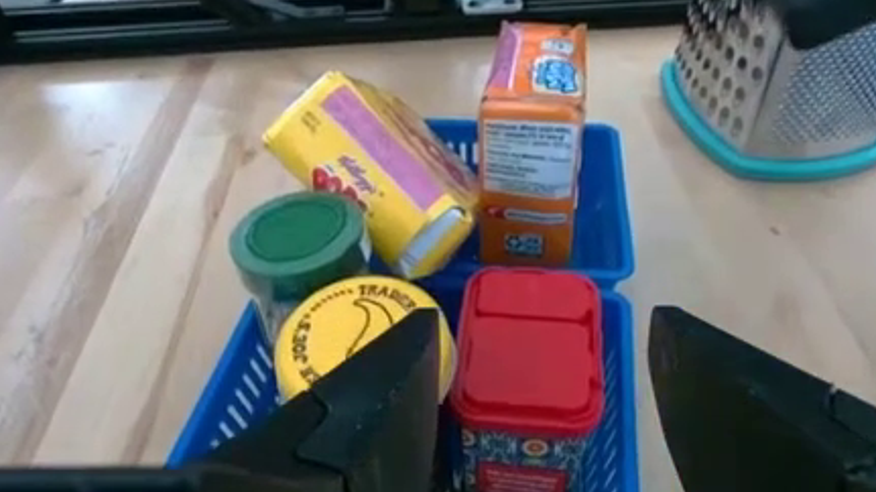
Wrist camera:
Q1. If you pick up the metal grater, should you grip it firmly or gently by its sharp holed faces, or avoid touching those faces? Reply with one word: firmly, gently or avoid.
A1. Avoid

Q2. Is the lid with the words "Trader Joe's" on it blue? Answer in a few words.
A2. No, it's yellow.

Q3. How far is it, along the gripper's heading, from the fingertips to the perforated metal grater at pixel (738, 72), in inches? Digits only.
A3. 11.9

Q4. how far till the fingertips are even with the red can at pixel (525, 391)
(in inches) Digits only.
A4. 2.8

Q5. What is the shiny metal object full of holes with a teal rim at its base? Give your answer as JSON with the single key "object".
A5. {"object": "grater"}

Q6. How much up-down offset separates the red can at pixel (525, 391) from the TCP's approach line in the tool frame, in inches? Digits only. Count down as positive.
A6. 2.3

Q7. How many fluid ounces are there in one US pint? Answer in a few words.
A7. 16 fluid ounces

